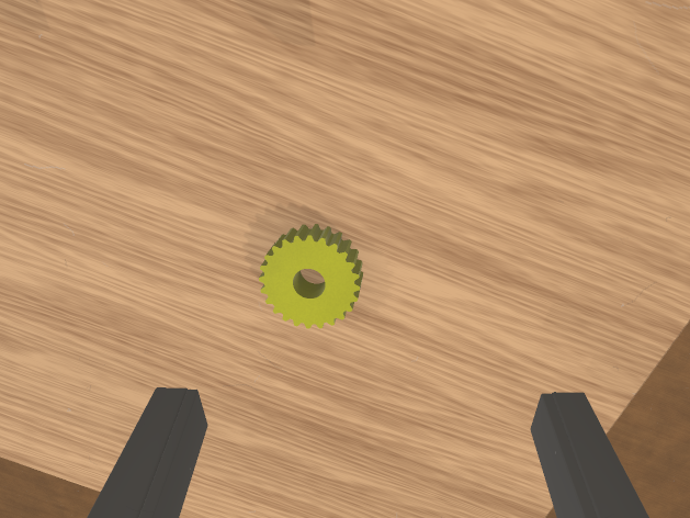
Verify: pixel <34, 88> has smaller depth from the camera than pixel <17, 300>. yes
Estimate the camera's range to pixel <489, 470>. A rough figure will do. The depth is 25 centimetres.
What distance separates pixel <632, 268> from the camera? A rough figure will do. Around 20 centimetres.
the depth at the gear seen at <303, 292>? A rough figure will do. Roughly 21 centimetres.
